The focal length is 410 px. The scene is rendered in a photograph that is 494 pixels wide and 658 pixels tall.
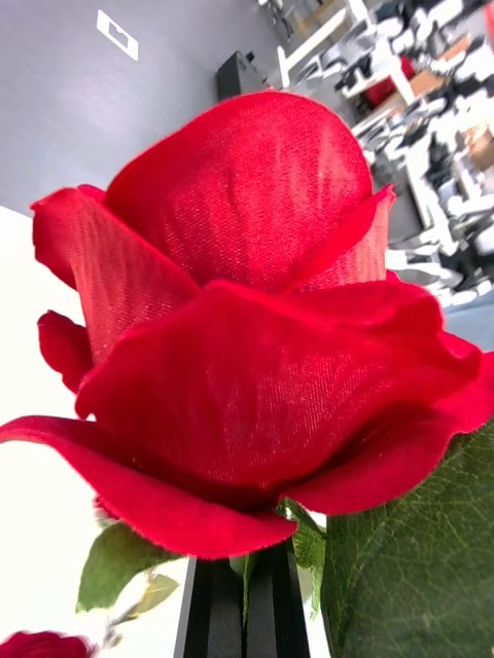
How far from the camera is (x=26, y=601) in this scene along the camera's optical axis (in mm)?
309

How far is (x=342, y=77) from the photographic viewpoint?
236.5 cm

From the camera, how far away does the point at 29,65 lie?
4.830ft

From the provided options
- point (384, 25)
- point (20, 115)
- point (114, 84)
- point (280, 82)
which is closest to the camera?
point (20, 115)

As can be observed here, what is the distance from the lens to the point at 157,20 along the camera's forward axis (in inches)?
90.31

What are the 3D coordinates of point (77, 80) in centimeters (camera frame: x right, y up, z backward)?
(-68.4, 102.1, -163.5)

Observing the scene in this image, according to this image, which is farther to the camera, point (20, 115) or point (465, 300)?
point (465, 300)

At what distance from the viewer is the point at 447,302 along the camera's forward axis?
1886mm

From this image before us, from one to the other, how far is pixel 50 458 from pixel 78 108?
1.65 meters

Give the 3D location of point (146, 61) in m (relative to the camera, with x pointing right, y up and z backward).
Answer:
(-0.506, 1.386, -2.060)

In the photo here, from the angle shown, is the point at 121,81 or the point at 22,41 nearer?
the point at 22,41

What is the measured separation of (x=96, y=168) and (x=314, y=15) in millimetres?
3831

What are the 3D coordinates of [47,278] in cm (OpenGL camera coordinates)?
(-20.4, 5.3, -41.6)

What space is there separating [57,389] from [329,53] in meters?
2.65

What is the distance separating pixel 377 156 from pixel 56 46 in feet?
10.50

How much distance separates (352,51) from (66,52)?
1.51 m

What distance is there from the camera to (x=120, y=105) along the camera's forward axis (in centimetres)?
179.1

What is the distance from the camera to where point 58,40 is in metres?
1.63

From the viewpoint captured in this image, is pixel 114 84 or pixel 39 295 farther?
pixel 114 84

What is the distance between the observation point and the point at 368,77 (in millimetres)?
2353

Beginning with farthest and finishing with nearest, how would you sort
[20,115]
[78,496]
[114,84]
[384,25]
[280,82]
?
[280,82] > [384,25] > [114,84] > [20,115] > [78,496]

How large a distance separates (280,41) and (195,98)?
230.6 centimetres

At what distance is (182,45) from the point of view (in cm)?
241.1
